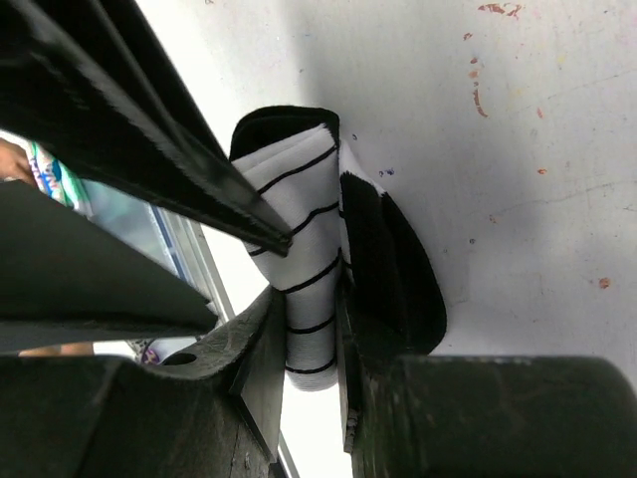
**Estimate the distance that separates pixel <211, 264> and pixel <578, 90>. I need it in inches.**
About 9.8 inches, straight-line.

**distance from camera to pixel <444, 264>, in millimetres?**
About 118 millimetres from the camera.

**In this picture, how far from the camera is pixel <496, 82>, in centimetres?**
It's roughly 8.6 centimetres from the lens.

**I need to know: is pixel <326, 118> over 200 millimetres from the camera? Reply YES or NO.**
NO.

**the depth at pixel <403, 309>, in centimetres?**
Its depth is about 11.9 centimetres.

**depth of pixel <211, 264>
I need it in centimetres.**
28.1 centimetres.

